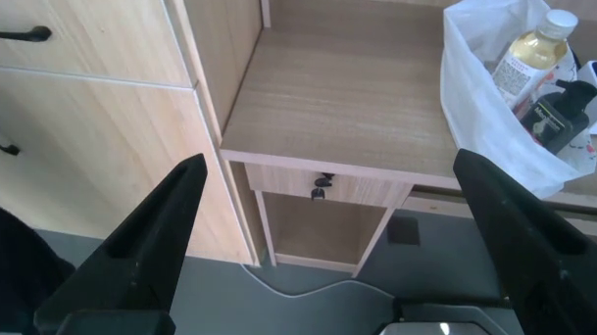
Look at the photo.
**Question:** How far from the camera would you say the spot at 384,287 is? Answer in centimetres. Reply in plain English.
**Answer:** The image puts the spot at 384,287 at a depth of 106.3cm.

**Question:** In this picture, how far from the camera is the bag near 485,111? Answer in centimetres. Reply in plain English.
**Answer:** The camera is separated from the bag near 485,111 by 43.0cm.

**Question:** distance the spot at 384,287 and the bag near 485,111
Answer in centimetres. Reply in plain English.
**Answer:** The straight-line distance between the spot at 384,287 and the bag near 485,111 is 78.7cm.

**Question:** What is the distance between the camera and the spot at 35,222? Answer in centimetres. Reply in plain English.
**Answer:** Along the camera's viewing axis, the spot at 35,222 is 97.0cm out.

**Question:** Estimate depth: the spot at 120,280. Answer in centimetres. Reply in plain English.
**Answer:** Looking through the camera, the spot at 120,280 is about 7.4cm away.

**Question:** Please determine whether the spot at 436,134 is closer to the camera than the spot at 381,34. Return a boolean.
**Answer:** true

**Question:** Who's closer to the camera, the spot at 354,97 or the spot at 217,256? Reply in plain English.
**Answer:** For the spot at 354,97 versus the spot at 217,256, closer to the camera is the spot at 354,97.

